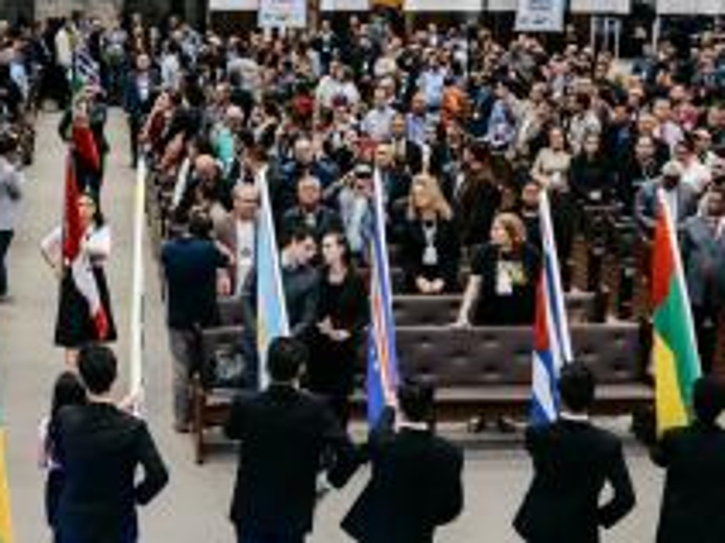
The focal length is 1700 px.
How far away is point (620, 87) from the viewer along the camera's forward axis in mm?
21381

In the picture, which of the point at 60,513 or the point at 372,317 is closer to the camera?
the point at 60,513

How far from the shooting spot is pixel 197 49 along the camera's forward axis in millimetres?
26614

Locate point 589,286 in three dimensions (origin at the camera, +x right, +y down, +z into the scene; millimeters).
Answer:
(1970, 130, 15536)

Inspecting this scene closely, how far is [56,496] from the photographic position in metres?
7.34

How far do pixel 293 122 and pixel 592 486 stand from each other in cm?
1071

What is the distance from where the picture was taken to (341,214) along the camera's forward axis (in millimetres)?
12703

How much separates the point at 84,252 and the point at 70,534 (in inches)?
164

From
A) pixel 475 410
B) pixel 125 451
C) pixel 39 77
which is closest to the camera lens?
pixel 125 451

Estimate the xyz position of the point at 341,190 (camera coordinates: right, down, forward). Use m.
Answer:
(-0.16, -0.61, 13.00)

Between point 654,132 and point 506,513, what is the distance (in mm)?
6895

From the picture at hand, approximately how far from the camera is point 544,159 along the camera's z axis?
49.0 ft

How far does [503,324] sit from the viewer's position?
11.4 meters

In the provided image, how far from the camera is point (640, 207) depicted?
14083mm

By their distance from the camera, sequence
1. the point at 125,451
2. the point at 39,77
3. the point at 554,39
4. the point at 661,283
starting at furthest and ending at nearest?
the point at 554,39
the point at 39,77
the point at 661,283
the point at 125,451

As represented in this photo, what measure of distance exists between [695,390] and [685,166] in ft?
22.0

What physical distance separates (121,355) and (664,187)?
4239 mm

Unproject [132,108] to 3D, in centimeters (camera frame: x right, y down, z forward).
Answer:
(-306, -219, 2261)

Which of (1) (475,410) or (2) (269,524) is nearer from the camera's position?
(2) (269,524)

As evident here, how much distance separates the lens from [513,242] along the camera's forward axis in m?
11.3

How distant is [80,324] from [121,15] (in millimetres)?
28292

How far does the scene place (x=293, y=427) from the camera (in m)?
6.91

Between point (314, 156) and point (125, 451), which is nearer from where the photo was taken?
point (125, 451)
